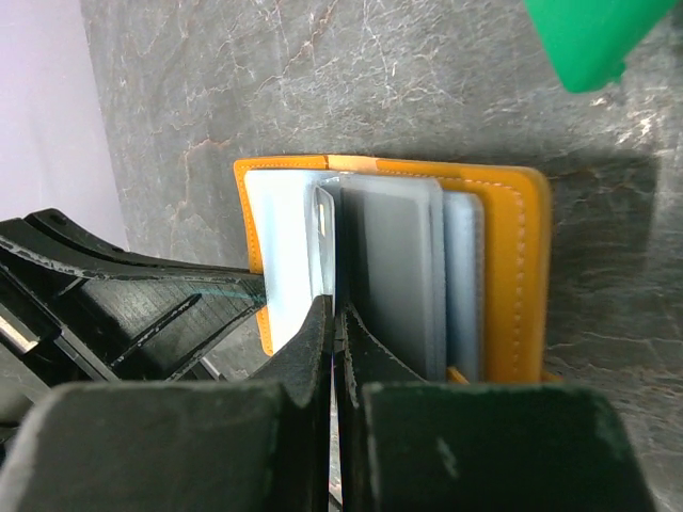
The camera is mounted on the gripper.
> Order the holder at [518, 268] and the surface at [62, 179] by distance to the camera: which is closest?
The holder at [518, 268].
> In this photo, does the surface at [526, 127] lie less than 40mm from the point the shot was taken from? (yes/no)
No.
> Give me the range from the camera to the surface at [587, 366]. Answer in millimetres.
100mm.
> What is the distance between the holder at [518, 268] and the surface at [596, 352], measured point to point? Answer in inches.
1.1in.
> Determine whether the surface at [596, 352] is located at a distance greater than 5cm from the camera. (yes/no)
Yes.
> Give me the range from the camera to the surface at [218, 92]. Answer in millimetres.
225mm.
